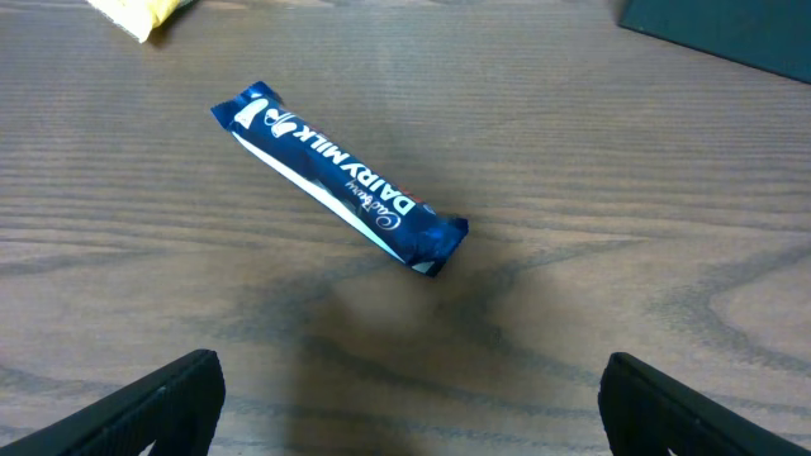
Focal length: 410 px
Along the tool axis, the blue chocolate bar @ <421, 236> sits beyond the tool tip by 0.099 m.
